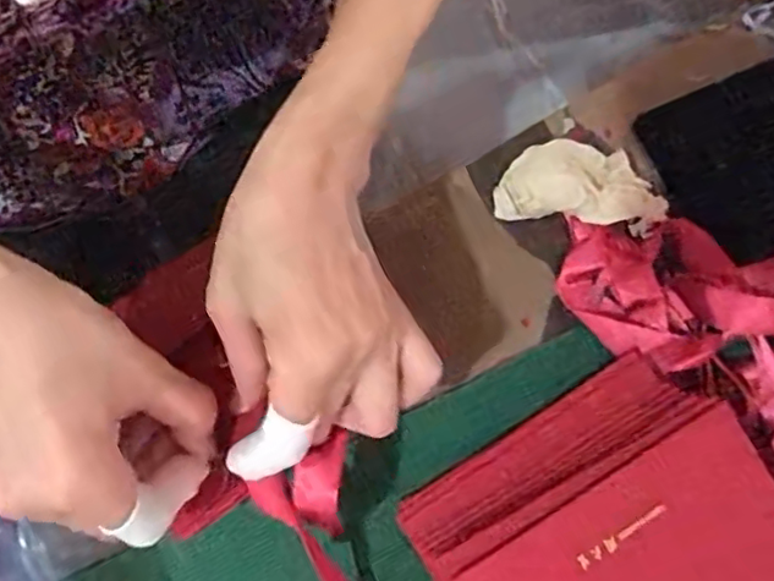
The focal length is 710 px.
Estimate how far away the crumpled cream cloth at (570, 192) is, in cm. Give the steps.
Edges: (493, 191), (669, 209)
Real size ≈ 9.6 cm
Size in pixels = √((669 - 493)² + (209 - 191)²) = 177 px
Distance = focal length × real size / size in pixels = 710 × 9.6 / 177 = 38.5 cm
